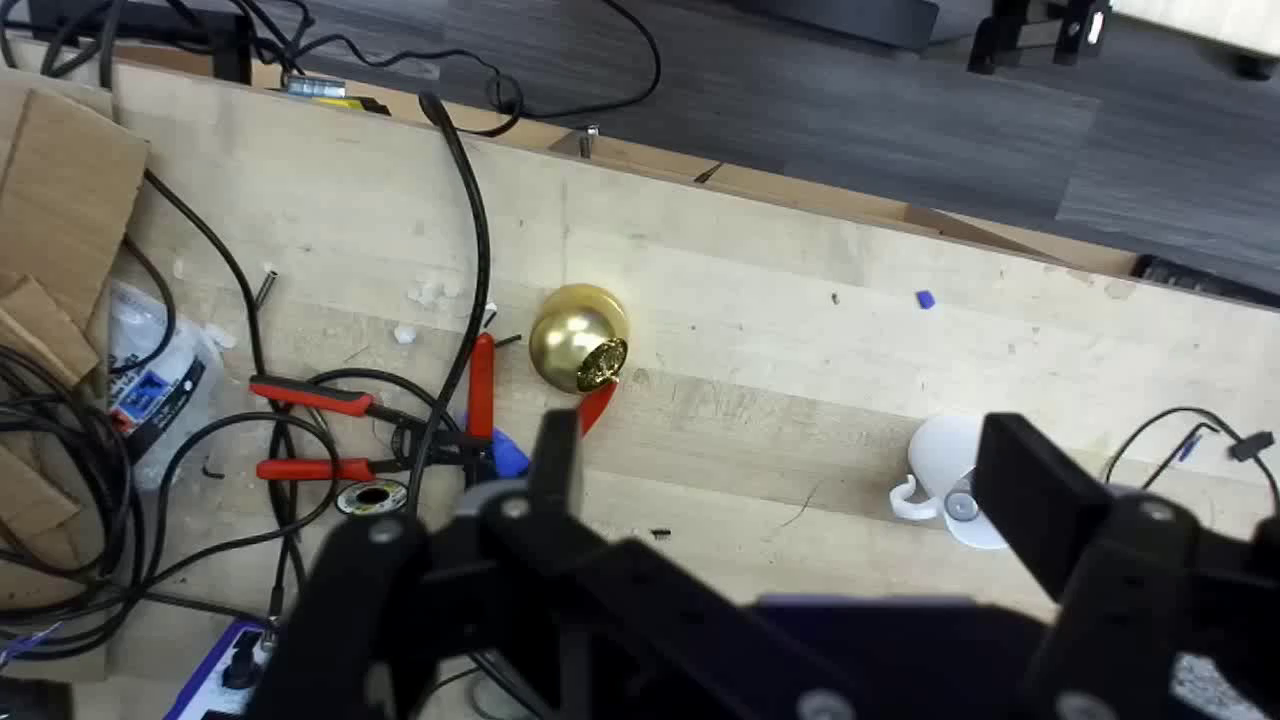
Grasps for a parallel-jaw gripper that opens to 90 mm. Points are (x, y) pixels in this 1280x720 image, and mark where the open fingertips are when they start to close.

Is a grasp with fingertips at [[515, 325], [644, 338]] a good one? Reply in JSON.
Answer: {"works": true}

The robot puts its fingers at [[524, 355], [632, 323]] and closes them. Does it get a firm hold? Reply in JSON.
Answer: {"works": true}

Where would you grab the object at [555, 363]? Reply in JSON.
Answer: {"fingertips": [[517, 328], [641, 351]]}

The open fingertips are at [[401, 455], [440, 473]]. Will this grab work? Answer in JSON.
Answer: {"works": true}

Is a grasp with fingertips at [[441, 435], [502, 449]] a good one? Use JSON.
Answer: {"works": false, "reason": "misses"}

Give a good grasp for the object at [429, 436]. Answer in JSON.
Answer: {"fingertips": [[404, 438], [446, 450]]}

